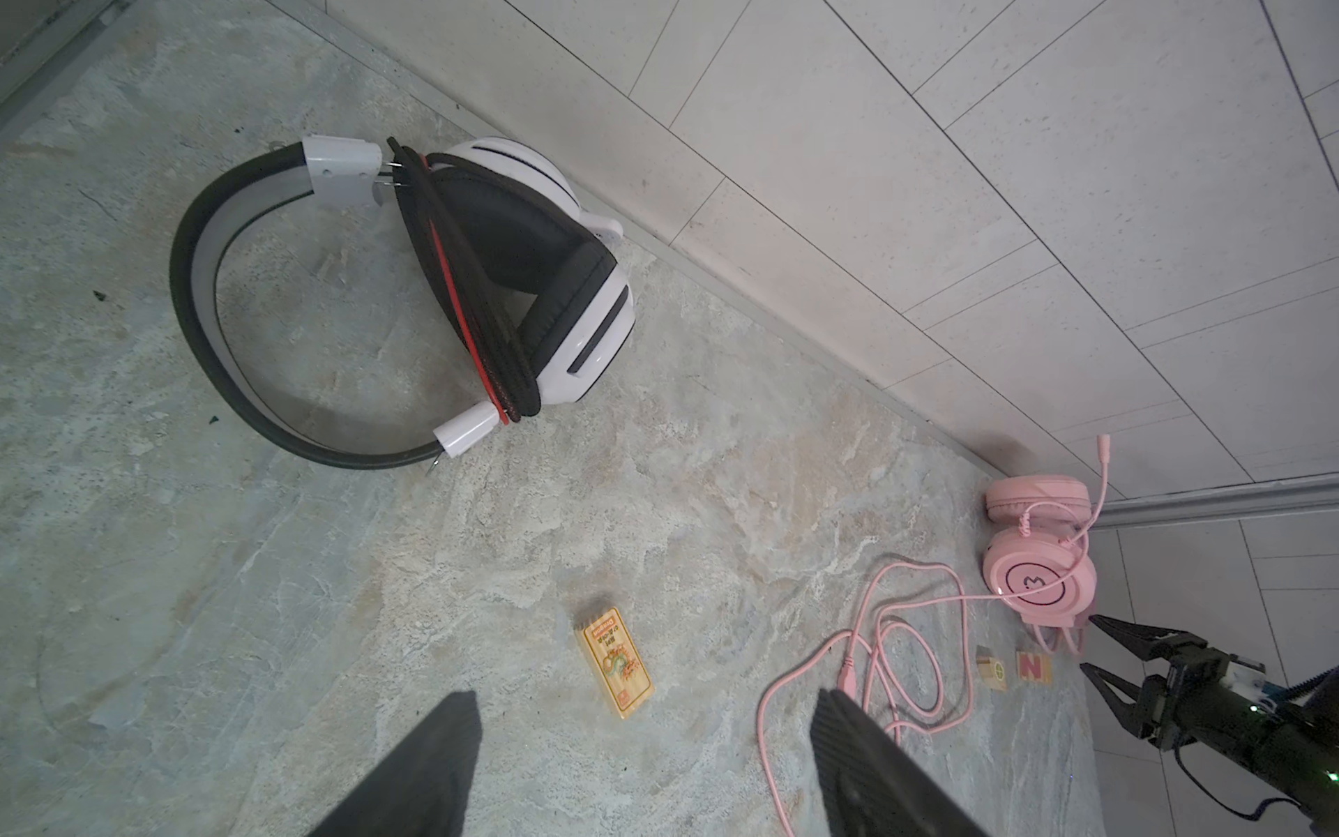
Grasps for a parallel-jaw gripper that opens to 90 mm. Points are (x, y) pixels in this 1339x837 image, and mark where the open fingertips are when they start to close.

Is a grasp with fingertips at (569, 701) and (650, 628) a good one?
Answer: Yes

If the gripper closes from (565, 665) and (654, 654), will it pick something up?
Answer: Yes

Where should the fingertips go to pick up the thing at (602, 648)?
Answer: [[580, 686], [640, 636]]

